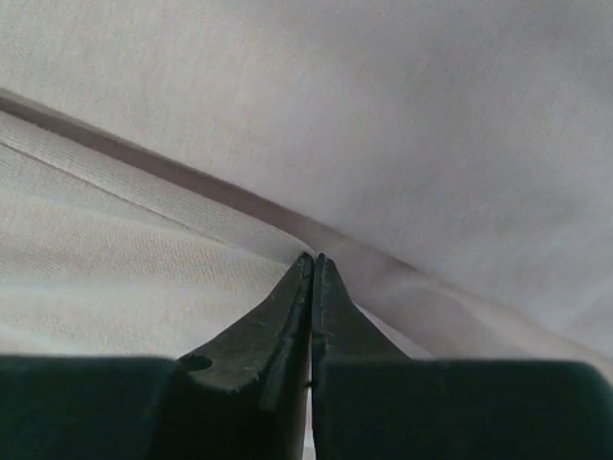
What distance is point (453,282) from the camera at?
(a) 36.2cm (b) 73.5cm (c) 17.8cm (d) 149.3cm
c
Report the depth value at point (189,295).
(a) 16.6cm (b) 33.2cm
a
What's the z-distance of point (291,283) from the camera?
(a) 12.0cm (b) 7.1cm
a
